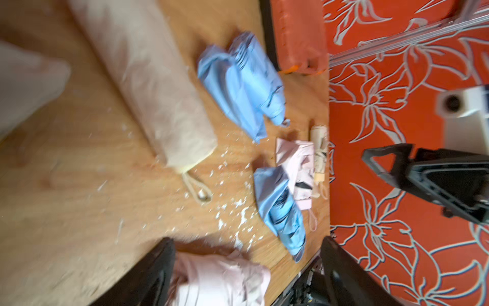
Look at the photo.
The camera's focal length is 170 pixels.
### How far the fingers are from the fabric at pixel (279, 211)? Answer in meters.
0.235 meters

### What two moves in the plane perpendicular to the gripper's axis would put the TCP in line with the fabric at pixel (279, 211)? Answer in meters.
0.059 meters to the right, then 0.151 meters down

